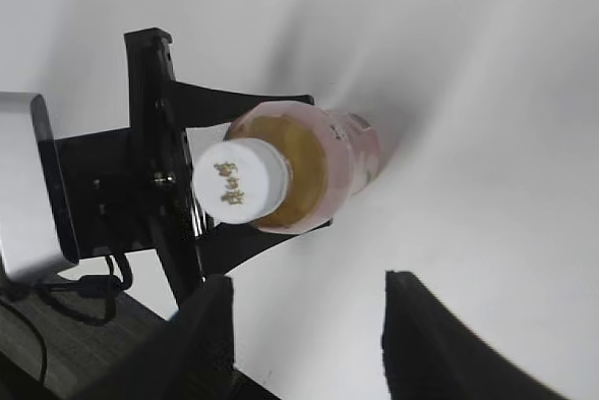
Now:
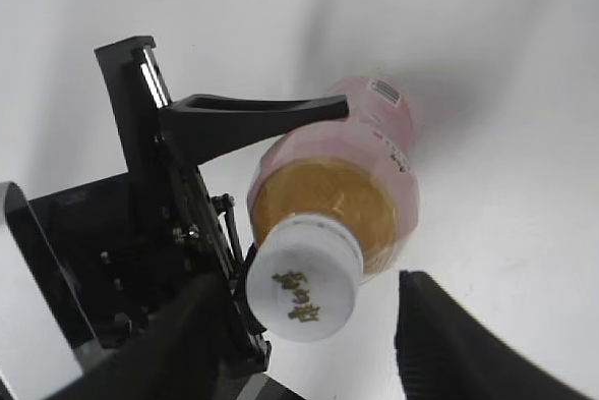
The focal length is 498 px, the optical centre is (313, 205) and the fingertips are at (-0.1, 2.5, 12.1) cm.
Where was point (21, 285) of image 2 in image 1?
[33, 181]
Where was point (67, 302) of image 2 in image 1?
[64, 216]
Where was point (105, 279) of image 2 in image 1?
[92, 204]
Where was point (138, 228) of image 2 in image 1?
[127, 165]
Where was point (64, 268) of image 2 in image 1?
[65, 186]
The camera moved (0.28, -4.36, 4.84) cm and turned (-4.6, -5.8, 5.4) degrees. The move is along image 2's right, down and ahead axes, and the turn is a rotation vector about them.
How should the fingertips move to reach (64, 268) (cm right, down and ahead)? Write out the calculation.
Same point in image 1: (65, 186)
Lens distortion: small
Corrected for the turn = (65, 186) rotated by (4.6, 5.8, -5.4) degrees = (122, 168)
Disparity in y = 168 − 268 = -100 px
Pixels from centre = 168 − 205 = -37 px
Depth = (focal length × move down − pixels from centre × move ahead) / disparity = (498 × (-4.36) − (-37) × 4.84) / (-100) = (-2171.28 − (-179.08)) / (-100) = -1992.2 / (-100) = 19.9 cm
Right of the camera ≈ -9.8 cm
Down from the camera ≈ 2.5 cm
Offset = (right, down, depth) − fingertips = (-9.8, 2.5, 19.9) − (-0.1, 2.5, 12.1) = (-9.7, 0.0, 7.8) cm
Between the fingers? no
